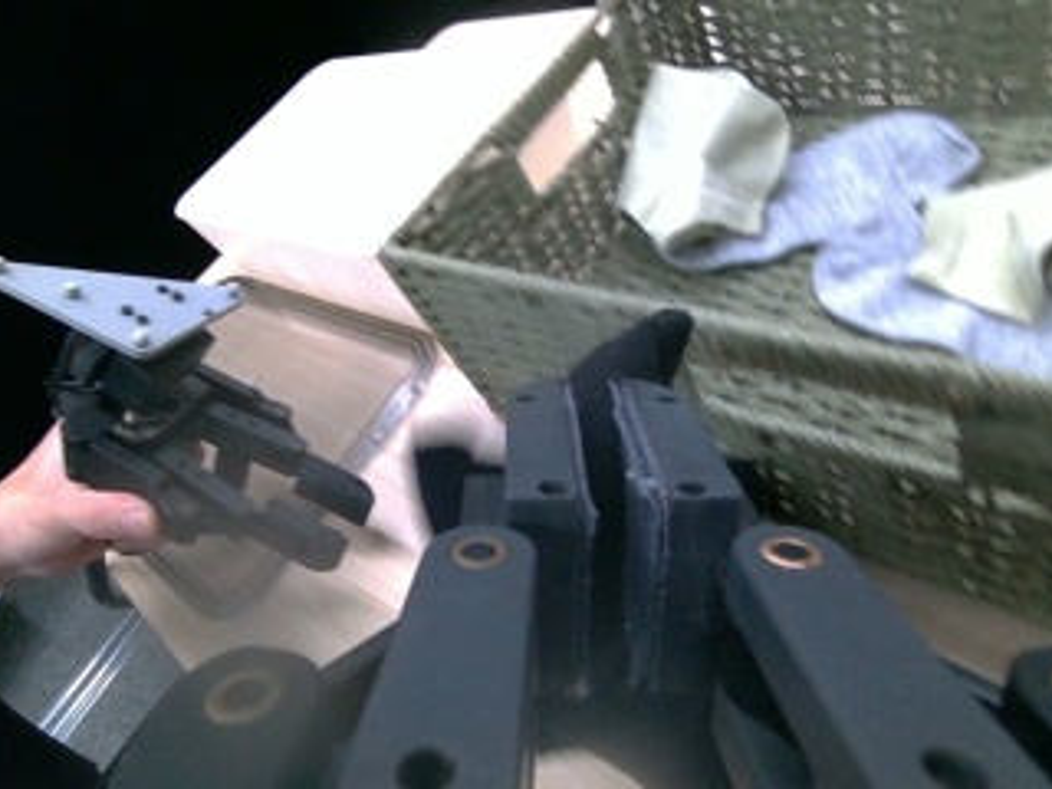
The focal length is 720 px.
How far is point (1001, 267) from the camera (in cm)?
28.2
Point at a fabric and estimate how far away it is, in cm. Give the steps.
Position in the image: (711, 136)
Endpoints: (683, 245), (729, 71)
Size in the image = √((729 − 683)² + (245 − 71)²) = 180 px
Actual size ≈ 9.4 cm
Distance = focal length × actual size ÷ size in the image = 720 × 9.4 ÷ 180 = 37.6 cm
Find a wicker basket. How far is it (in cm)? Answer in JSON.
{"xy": [1020, 484], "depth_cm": 17.5}
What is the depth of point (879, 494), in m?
0.218
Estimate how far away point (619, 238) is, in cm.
41.7
